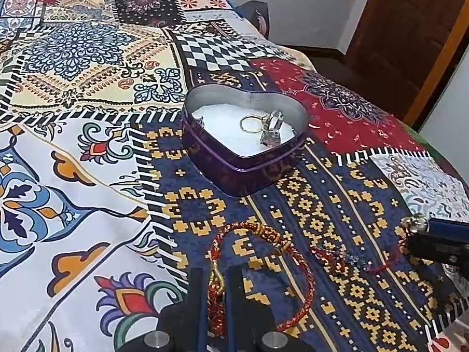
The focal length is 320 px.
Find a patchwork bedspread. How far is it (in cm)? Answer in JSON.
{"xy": [39, 210], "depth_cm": 16.2}
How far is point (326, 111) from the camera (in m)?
0.308
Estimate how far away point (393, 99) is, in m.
1.715
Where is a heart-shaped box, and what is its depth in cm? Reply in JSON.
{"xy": [238, 175], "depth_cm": 20.7}
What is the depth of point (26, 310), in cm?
11.0
